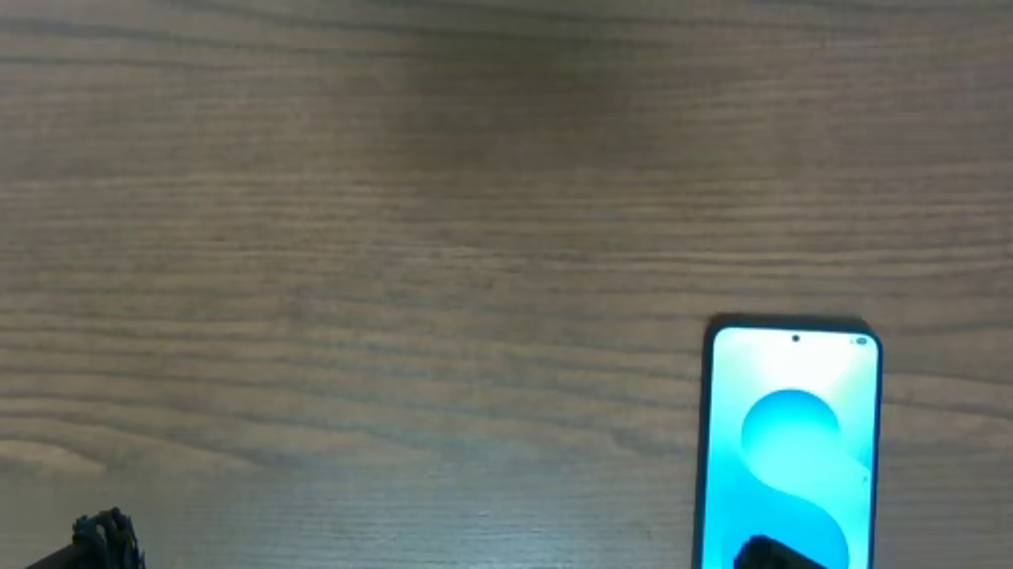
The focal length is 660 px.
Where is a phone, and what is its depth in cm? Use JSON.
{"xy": [786, 469], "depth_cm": 28.9}
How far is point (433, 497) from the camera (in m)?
0.306
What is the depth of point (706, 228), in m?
0.302
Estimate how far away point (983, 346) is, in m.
0.294
